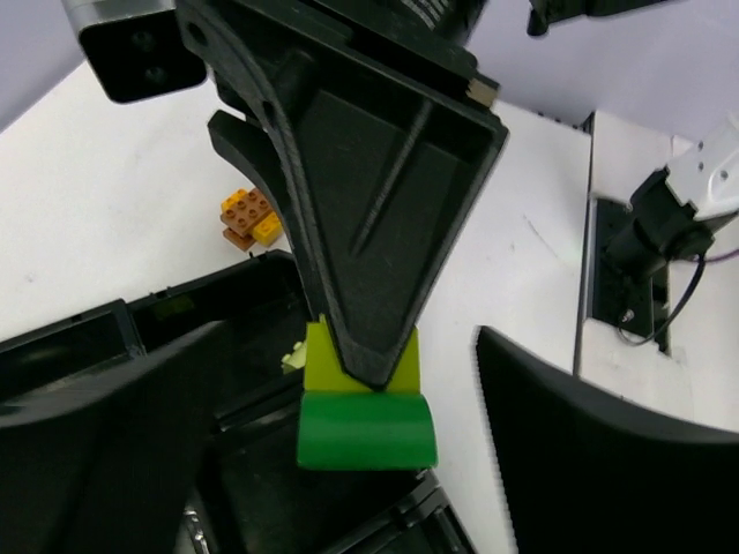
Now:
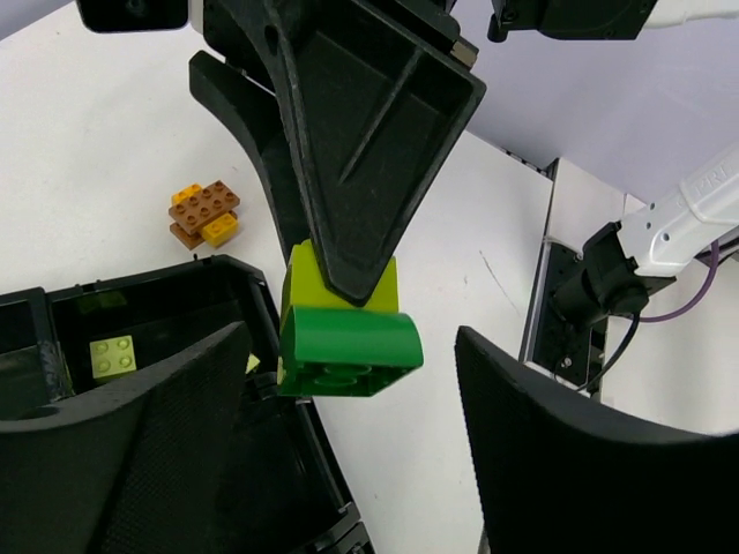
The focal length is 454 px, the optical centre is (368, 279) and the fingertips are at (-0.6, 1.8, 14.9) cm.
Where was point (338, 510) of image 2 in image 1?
[416, 477]
